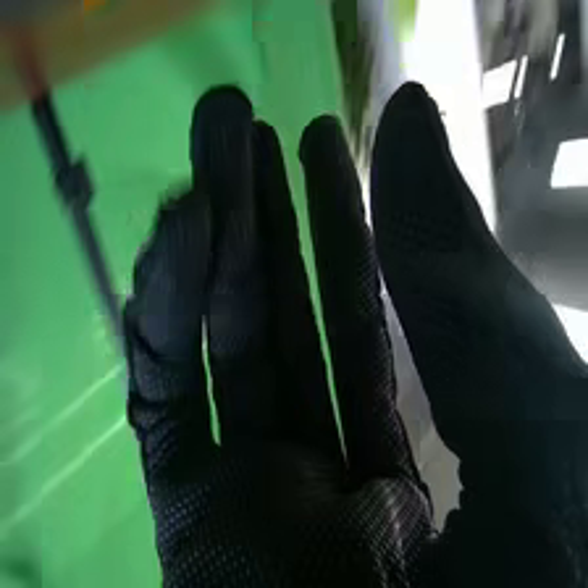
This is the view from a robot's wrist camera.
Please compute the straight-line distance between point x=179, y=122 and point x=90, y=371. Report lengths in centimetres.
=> 62.1 cm
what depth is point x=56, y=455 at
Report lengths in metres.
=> 1.066 m
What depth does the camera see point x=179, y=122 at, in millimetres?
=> 1075 mm
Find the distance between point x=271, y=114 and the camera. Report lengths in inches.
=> 48.1 in
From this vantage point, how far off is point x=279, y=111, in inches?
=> 48.2 in
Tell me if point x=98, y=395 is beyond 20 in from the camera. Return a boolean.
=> True
